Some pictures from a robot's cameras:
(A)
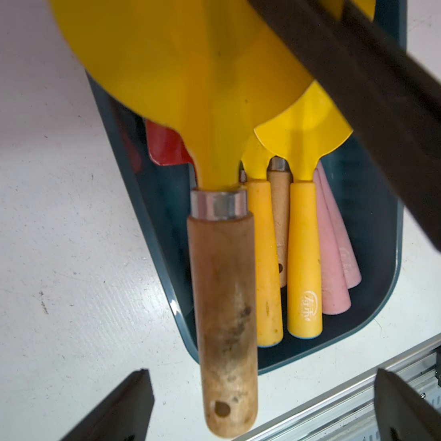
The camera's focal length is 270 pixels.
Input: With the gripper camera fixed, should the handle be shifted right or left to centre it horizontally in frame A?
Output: Left
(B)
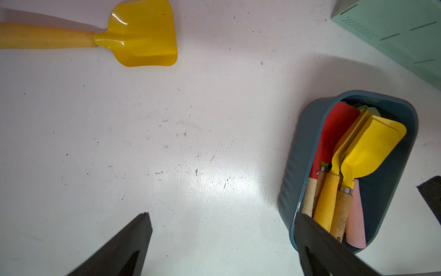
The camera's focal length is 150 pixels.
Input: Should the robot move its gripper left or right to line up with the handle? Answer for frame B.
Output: Left
